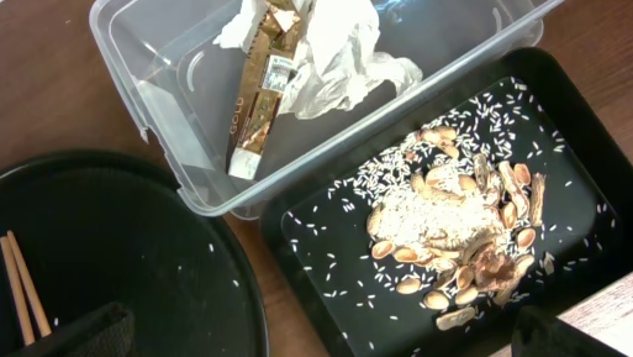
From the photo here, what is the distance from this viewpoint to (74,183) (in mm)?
389

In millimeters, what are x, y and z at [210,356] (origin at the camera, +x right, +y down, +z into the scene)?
(-94, 158, 355)

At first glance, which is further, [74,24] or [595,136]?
[74,24]

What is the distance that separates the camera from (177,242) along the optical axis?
0.369 meters

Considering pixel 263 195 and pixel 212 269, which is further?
pixel 212 269

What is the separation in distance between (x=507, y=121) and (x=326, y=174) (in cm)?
16.4

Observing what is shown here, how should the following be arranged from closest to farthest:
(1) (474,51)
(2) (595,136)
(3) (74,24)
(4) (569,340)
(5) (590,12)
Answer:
(4) (569,340)
(1) (474,51)
(2) (595,136)
(5) (590,12)
(3) (74,24)

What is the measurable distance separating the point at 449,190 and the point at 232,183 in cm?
18.6

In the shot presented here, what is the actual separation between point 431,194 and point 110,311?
293 mm

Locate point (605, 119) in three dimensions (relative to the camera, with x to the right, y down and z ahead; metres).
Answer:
(0.248, -0.051, 0.337)

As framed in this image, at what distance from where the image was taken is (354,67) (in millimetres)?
341

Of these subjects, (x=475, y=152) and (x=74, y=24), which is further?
(x=74, y=24)

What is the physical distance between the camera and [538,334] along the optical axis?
8.3cm

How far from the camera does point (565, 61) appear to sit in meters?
0.348

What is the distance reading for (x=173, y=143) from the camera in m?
0.288

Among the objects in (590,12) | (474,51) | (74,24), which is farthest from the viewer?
(74,24)

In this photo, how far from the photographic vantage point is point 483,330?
12.88 inches

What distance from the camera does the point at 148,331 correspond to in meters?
0.364

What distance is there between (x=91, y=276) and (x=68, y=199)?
3.06 inches

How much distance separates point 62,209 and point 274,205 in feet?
0.696

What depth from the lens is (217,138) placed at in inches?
14.64

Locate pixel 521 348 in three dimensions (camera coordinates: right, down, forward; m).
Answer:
(0.047, 0.039, 0.091)
